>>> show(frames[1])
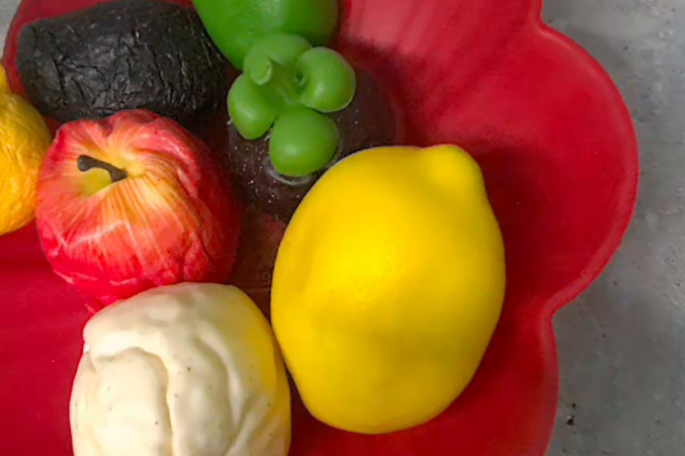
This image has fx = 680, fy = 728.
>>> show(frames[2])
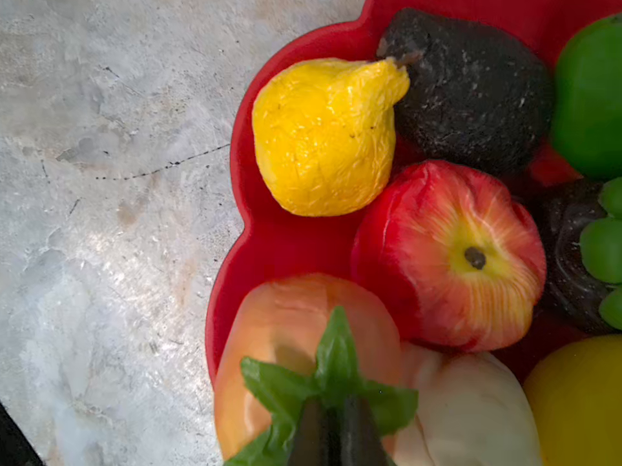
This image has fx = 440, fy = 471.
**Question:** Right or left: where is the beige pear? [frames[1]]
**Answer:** Left.

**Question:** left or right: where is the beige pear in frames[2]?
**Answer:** Right.

